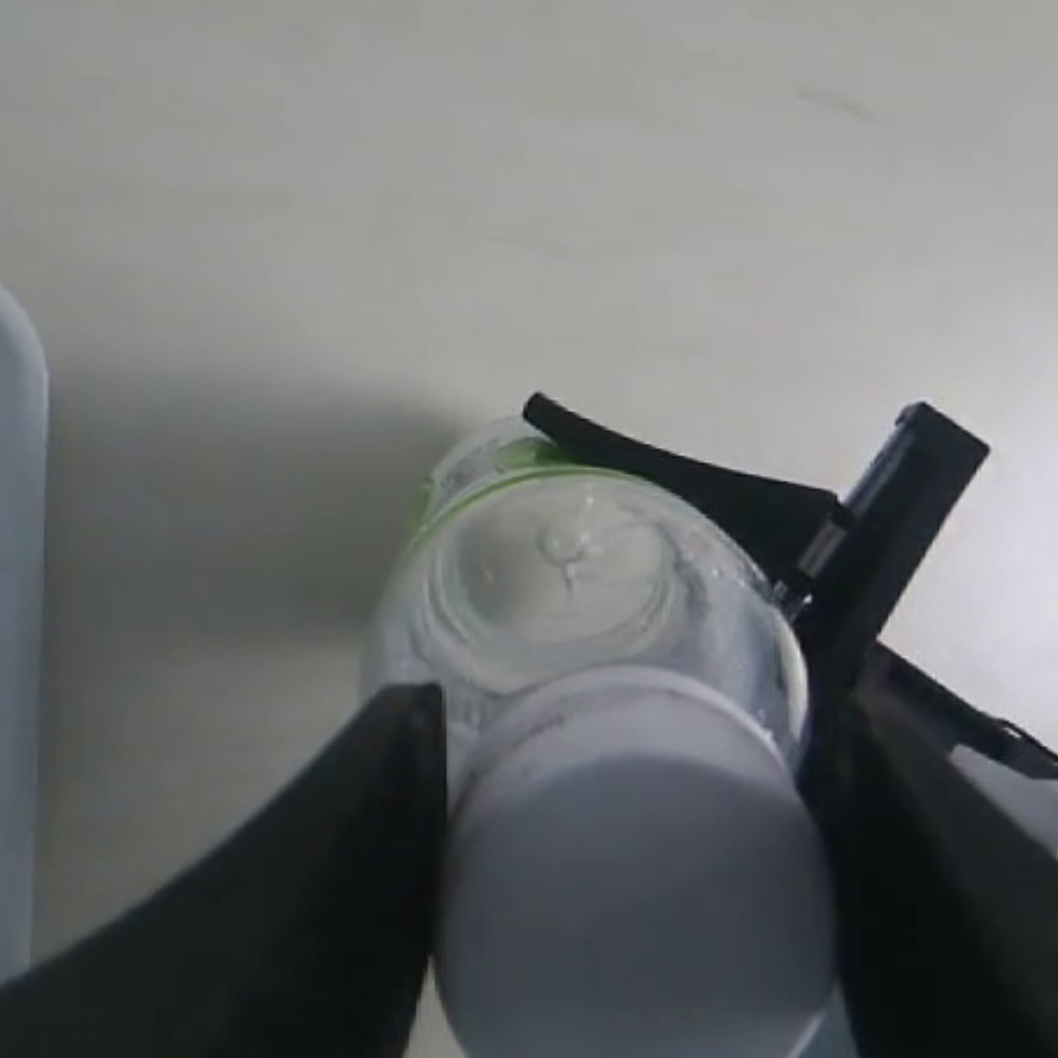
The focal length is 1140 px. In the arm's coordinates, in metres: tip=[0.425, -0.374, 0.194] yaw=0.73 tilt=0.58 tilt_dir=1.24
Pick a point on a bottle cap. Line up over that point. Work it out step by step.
Bottle cap: pixel (633, 873)
Where the gripper would land: (243, 532)
Gap right in the image ~ -0.014 m, ignoring height (the point only appears right of the landing spot because of the viewpoint)
Gap up in the image ~ 0.002 m
Image right, in the arm's axes = (cos(yaw), sin(yaw)) = (cos(0.73), sin(0.73)) = (0.745, 0.667)
Image up, in the arm's axes = (-sin(yaw), cos(yaw)) = (-0.667, 0.745)
Move = gap right * image right + gap up * image up = -0.014 * (0.745, 0.667) + 0.002 * (-0.667, 0.745) = (-0.012, -0.008) m
New position = tip + move = (0.425, -0.374) + (-0.012, -0.008) = (0.413, -0.382) m
Length of the move = sqrt((-0.012)**2 + (-0.008)**2) = 0.014 m
Already lined up (within 0.02 m)? 0.014 < 0.02, so yes
